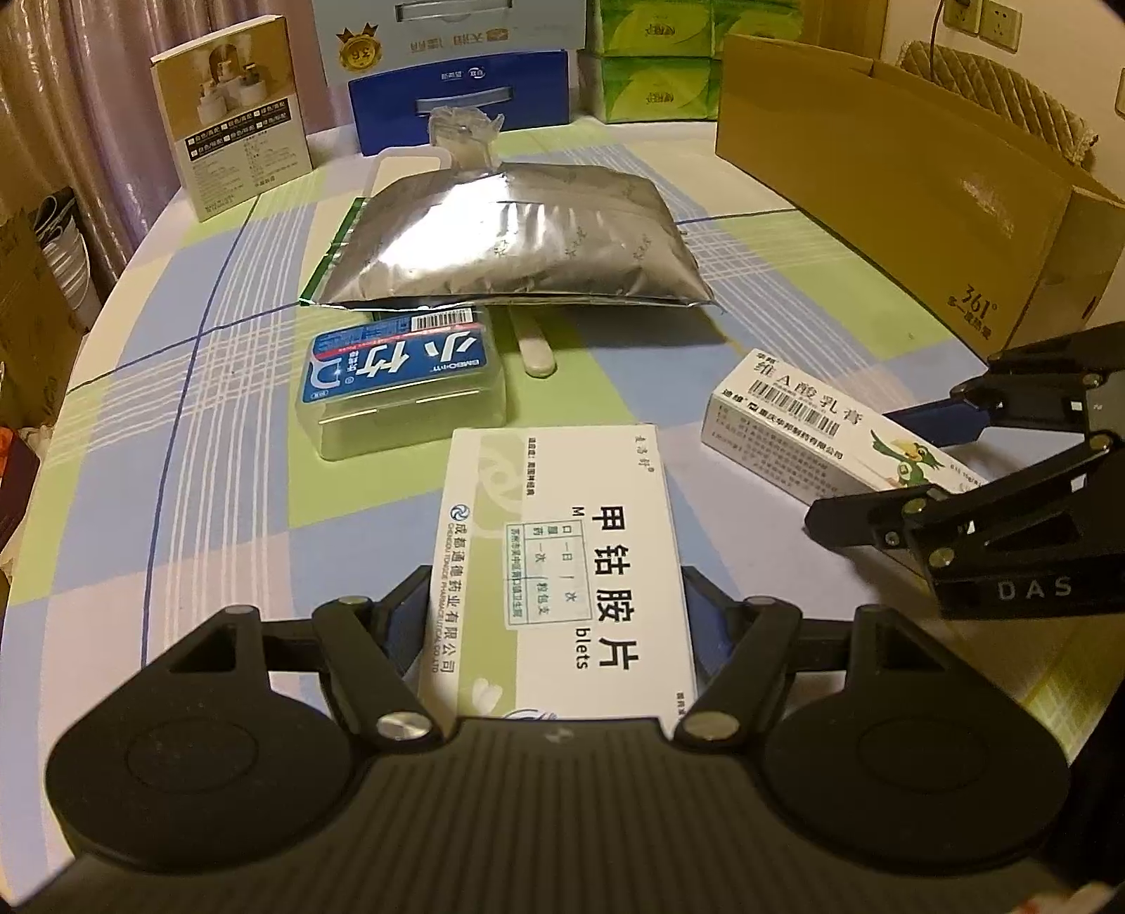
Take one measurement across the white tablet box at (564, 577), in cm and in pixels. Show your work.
Physical size ≈ 6.8 cm
Edges: (431, 574), (682, 580)
Apparent size = √((682 − 431)² + (580 − 574)²) = 251 px
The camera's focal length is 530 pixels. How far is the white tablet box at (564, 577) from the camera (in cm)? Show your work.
Distance from the camera = focal length × physical size ÷ apparent size = 530 × 6.8 ÷ 251 = 14.4 cm
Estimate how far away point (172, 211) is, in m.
0.425
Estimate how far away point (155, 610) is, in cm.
15.7
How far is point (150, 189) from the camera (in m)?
0.981
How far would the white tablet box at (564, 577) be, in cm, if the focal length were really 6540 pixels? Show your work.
Distance from the camera = focal length × physical size ÷ apparent size = 6540 × 6.8 ÷ 251 = 177.2 cm
